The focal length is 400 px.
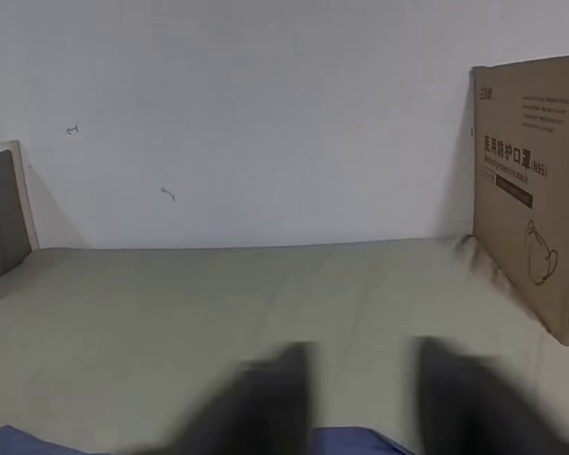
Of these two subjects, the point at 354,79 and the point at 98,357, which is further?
the point at 354,79

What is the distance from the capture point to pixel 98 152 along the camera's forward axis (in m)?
1.221

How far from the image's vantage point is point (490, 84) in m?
0.858

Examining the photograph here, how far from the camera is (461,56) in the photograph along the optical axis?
96.9cm

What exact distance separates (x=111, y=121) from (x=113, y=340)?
0.715m

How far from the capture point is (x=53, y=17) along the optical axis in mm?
1097

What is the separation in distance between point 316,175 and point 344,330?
1.733 feet

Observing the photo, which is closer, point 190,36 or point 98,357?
point 98,357

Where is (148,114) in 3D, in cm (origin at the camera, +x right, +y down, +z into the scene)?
(-42.3, -32.8, 115.7)

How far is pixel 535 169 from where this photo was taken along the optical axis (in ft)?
2.190

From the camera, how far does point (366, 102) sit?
105.6cm

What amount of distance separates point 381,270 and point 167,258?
619 millimetres

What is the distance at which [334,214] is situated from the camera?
1.175 meters

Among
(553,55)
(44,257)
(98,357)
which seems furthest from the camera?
(44,257)

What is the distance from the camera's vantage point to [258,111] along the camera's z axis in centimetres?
110.7

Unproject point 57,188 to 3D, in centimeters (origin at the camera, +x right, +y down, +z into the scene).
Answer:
(-80.3, -10.7, 128.7)

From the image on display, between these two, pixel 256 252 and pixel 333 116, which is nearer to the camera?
pixel 333 116

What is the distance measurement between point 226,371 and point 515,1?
1.180m

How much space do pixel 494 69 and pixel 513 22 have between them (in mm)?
253

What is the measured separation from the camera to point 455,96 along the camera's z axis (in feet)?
3.320

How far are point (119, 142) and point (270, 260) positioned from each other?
60.5cm

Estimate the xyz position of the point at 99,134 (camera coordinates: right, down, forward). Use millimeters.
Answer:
(-604, -275, 1202)

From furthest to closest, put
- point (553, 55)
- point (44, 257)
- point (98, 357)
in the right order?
point (44, 257)
point (553, 55)
point (98, 357)
